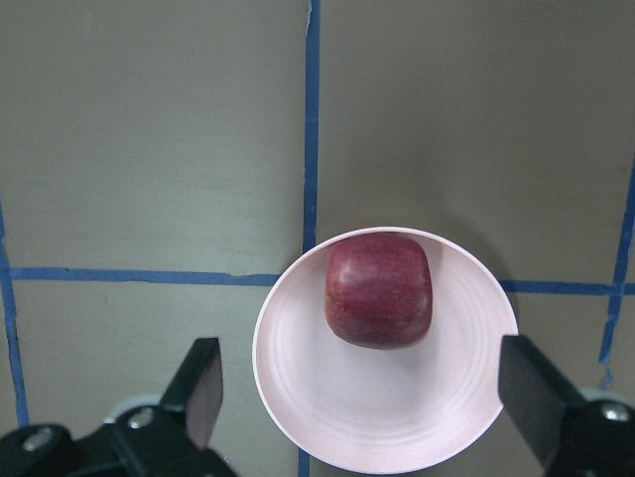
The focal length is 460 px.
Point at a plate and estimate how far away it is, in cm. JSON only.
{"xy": [371, 411], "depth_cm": 37.8}
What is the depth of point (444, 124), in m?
0.333
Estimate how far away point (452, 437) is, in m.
0.366
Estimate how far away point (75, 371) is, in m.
0.380
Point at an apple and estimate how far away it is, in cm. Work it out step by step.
Location: (378, 303)
Endpoints: (378, 233), (378, 348)
Size in the image = 348 − 233 = 115 px
Physical size ≈ 7.3 cm
Depth = focal length × physical size ÷ size in the image = 460 × 7.3 ÷ 115 = 29.2 cm
